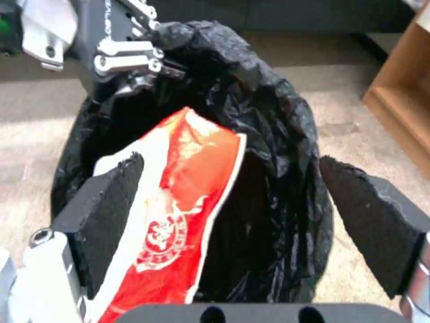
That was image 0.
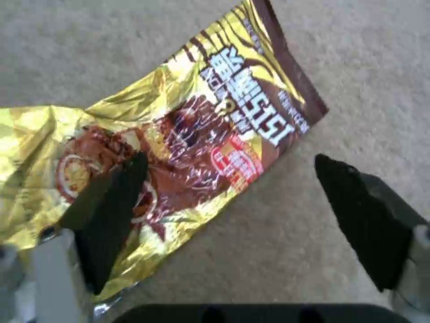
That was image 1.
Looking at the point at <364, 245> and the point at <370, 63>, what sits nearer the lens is the point at <364, 245>.
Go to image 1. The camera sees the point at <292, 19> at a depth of 7.0 inches.
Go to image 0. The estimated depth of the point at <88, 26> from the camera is 6.6 inches.
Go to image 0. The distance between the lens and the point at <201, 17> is 24.4 inches.
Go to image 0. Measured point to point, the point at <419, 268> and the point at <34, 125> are 30.4 inches apart.
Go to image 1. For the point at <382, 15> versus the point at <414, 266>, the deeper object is the point at <382, 15>.
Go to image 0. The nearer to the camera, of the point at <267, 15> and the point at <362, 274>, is the point at <362, 274>.
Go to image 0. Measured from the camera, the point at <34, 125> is 23.3 inches away.
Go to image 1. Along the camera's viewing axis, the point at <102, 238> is 3.2 inches out.
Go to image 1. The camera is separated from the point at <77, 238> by 2.7 inches.
